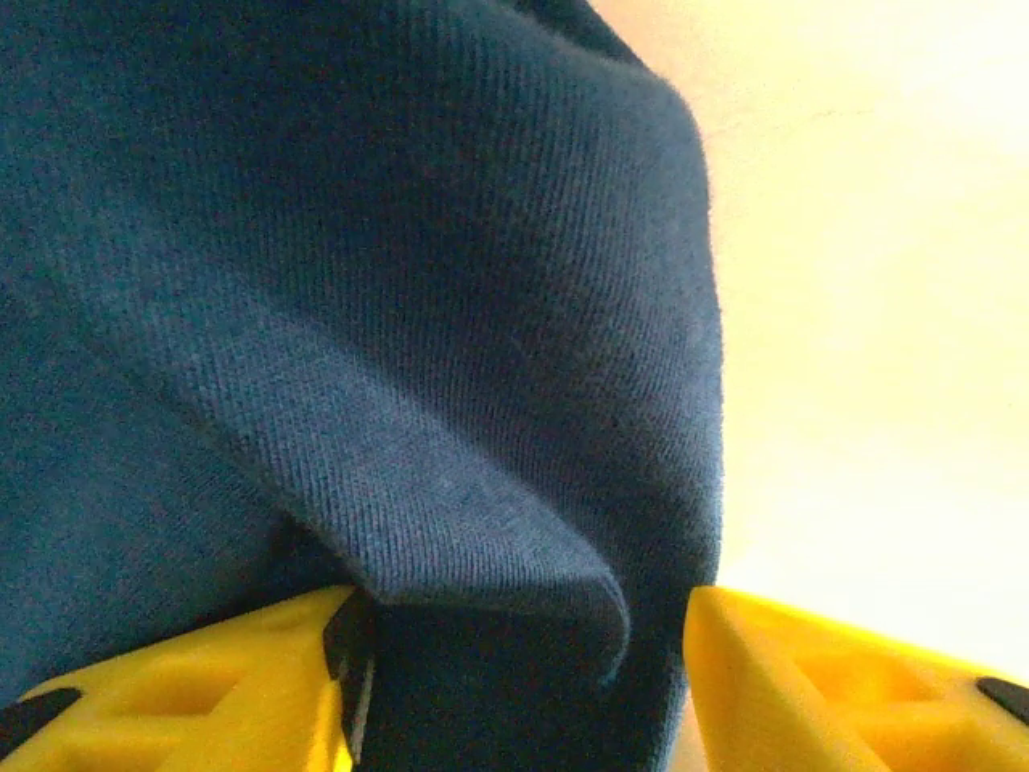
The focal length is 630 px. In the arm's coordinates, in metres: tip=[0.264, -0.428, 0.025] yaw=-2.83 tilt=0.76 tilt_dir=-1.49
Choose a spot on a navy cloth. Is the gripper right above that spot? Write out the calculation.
Navy cloth: at (359, 306)
Where the gripper would land: (525, 620)
Error right in the picture ≈ -0.026 m
Error up in the picture ≈ 0.043 m
Picture right, in the arm's axes = (cos(yaw), sin(yaw)) = (cos(-2.83), sin(-2.83)) = (-0.952, -0.307)
Picture up, in the arm's axes = (-sin(yaw), cos(yaw)) = (0.307, -0.952)
Move = error right × picture right + error up × picture up = -0.026 × (-0.952, -0.307) + 0.043 × (0.307, -0.952) = (0.038, -0.033) m
Goal = tip + move = (0.264, -0.428) + (0.038, -0.033) = (0.302, -0.461) m
Distance to move = √(0.038² + (-0.033)²) = 0.050 m
Lined up (within 0.02 m)? 0.050 ≥ 0.02, so no
